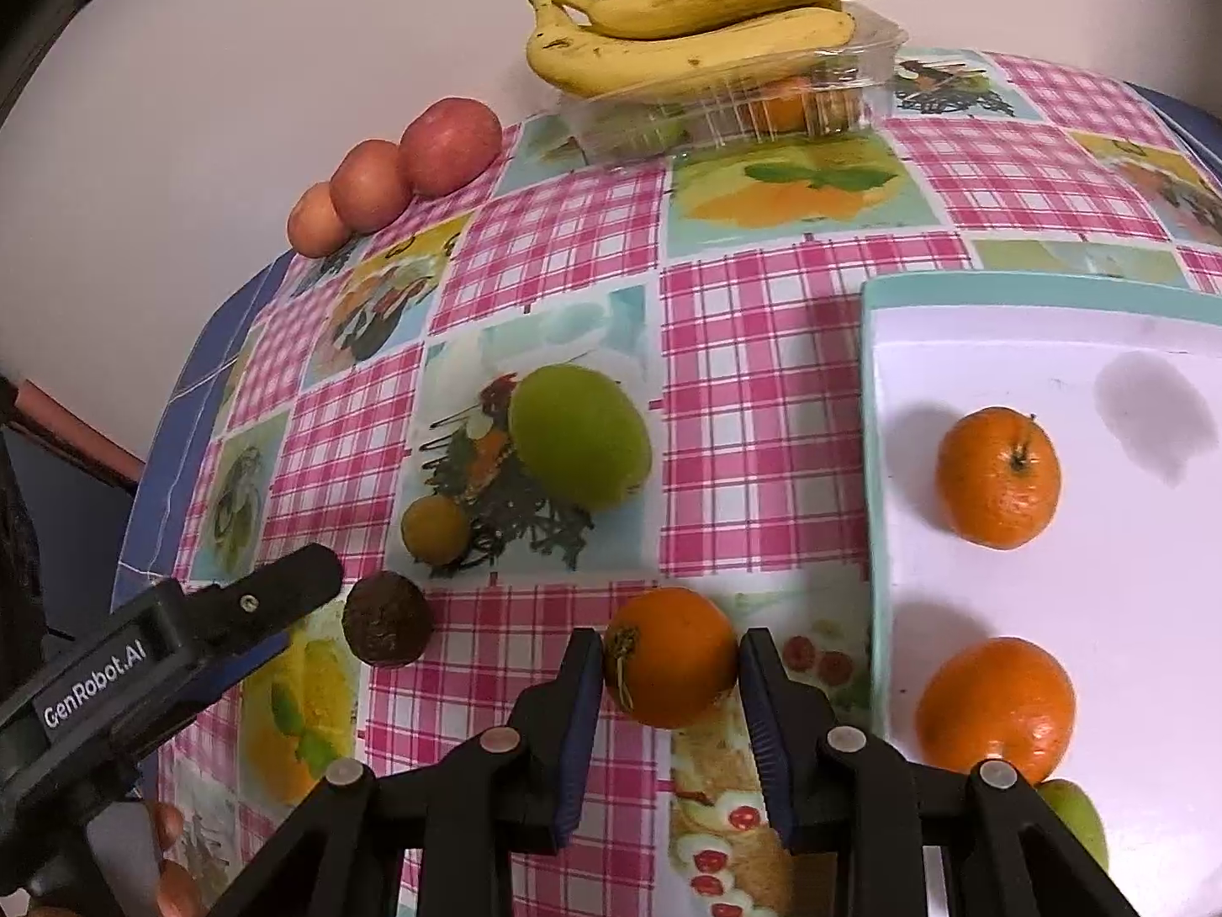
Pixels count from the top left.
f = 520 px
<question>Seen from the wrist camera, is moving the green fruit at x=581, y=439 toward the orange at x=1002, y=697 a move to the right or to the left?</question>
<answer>right</answer>
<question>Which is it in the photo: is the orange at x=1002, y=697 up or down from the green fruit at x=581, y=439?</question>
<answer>down</answer>
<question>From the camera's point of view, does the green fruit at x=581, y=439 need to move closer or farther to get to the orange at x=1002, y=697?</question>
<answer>closer</answer>
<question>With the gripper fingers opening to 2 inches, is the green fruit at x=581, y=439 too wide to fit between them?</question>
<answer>no</answer>
